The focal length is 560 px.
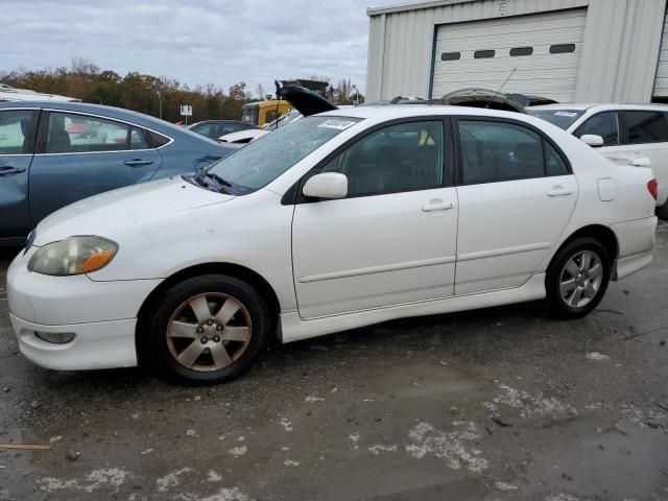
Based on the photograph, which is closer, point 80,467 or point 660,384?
point 80,467

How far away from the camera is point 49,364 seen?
2787 mm

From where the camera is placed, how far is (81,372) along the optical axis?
3227 millimetres

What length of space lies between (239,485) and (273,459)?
22cm

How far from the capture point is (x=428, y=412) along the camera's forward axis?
2.90m

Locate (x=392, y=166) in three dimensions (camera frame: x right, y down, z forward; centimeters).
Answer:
(36, -52, 343)

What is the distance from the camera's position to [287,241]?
3.03m

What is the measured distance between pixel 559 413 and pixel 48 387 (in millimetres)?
2750

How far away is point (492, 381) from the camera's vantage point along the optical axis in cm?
326

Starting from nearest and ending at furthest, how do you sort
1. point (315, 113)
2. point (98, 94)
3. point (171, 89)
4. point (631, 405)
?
point (631, 405), point (315, 113), point (98, 94), point (171, 89)

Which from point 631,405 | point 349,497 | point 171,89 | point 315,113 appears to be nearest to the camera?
point 349,497

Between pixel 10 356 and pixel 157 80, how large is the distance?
185 ft

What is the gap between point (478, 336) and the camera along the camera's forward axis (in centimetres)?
392

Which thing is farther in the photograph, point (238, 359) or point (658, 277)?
point (658, 277)

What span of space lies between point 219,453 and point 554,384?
1.95 m

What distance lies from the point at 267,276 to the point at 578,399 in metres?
1.85

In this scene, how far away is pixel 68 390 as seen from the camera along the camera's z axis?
3014 millimetres

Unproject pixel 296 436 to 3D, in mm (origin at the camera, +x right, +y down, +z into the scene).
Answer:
(-177, 890, 2660)

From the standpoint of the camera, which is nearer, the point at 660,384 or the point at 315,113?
the point at 660,384

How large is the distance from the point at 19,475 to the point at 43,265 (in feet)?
3.27

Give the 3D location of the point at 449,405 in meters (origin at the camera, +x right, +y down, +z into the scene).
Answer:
(0.62, 0.83, 2.97)

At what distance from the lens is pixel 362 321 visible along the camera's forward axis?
336cm

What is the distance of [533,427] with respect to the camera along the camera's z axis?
2785mm
